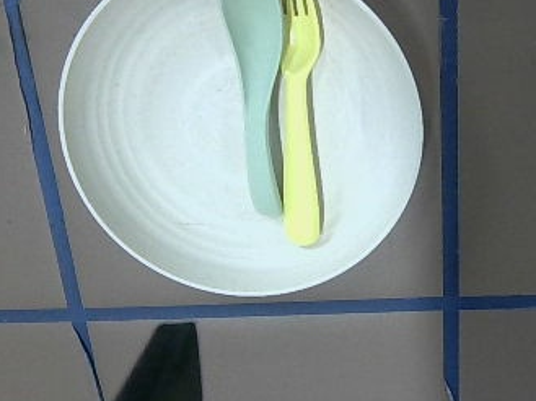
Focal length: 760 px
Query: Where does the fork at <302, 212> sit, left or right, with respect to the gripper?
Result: My answer: left.
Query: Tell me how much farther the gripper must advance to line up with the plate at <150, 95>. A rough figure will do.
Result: The plate at <150, 95>: 28 cm.
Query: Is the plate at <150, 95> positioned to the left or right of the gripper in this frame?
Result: The answer is left.
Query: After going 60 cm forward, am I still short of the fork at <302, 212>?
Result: no
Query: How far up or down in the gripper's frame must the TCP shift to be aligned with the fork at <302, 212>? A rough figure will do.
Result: Go 5 cm down.
